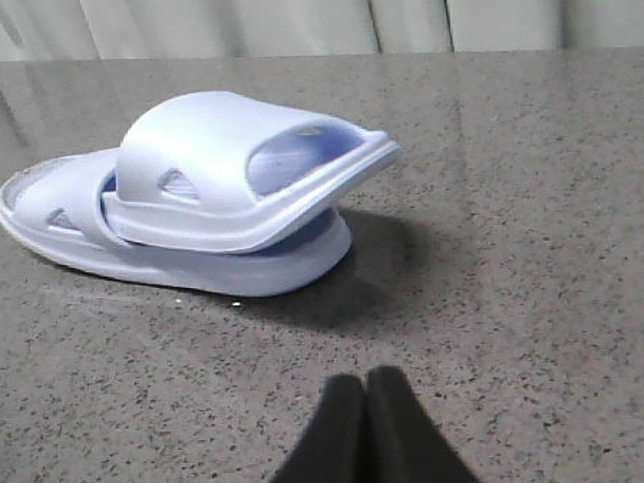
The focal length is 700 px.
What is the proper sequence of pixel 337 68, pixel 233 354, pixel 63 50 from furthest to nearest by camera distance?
pixel 63 50 > pixel 337 68 > pixel 233 354

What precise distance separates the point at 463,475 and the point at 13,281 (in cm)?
41.7

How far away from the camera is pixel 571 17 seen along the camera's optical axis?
56.6 centimetres

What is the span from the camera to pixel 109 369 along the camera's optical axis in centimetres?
35.0

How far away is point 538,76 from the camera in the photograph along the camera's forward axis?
0.536 metres

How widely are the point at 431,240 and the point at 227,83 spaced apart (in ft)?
1.215

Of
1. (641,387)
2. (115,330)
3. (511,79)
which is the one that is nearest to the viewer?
(641,387)

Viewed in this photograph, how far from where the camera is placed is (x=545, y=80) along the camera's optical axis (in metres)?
0.525

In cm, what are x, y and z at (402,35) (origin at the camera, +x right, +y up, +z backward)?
(7.4, 19.1, -64.3)

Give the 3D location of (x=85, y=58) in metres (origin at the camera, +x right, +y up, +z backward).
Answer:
(-0.284, 0.222, -0.871)

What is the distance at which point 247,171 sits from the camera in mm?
300

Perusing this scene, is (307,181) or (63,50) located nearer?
(307,181)

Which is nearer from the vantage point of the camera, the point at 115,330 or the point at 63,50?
the point at 115,330

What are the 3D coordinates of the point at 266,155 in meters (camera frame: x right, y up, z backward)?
(-0.025, 0.039, -0.318)

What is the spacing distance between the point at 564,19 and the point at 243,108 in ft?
1.146

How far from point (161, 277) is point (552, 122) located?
0.274 m

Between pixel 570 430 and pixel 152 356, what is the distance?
0.651 feet

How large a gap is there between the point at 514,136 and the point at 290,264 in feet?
0.654

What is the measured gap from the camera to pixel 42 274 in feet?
1.464

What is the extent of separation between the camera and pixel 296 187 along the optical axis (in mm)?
287

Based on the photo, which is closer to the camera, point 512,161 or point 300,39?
point 512,161

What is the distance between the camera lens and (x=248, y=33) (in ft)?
2.421

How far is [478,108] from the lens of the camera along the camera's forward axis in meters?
0.512
